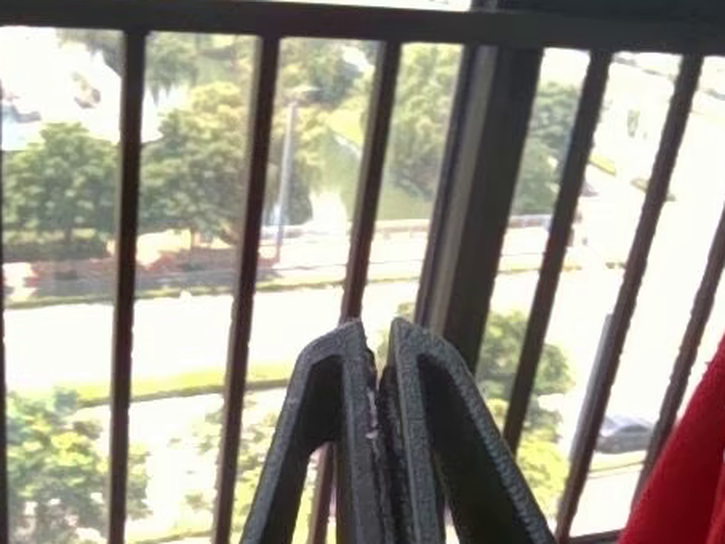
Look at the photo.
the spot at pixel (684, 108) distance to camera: 1.24 m
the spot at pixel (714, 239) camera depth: 1.34 m
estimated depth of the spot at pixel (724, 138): 1.28 m
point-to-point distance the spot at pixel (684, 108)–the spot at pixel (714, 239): 0.19 m
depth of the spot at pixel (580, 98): 1.18 m
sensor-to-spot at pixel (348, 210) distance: 1.12 m
